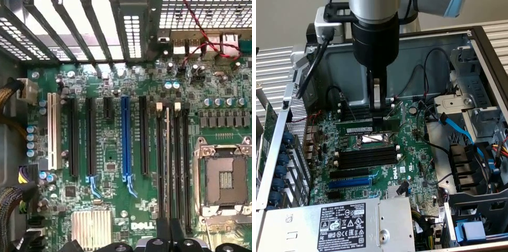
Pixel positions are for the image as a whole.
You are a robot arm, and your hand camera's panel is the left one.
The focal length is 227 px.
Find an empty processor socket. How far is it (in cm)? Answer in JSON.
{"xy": [224, 181], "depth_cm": 26.7}
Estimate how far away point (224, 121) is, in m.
0.268
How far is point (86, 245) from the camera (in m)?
0.255
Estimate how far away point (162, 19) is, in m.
0.216
